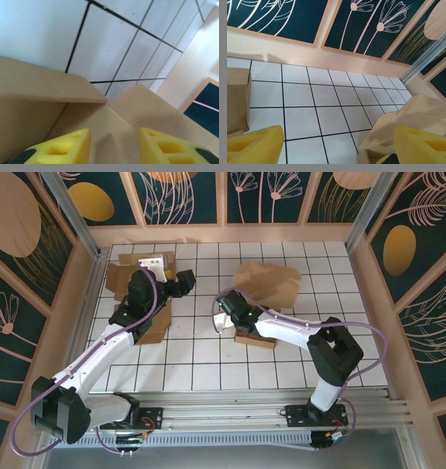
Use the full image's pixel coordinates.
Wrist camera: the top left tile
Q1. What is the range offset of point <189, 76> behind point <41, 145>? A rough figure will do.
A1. ~360 millimetres

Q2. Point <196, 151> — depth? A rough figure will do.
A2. ~59 millimetres

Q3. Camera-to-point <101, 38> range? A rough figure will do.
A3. ~168 millimetres

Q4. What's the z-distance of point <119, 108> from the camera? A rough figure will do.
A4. ~160 millimetres

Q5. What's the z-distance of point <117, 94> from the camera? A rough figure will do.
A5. ~290 millimetres

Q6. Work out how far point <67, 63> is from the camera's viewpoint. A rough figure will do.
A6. ~156 millimetres

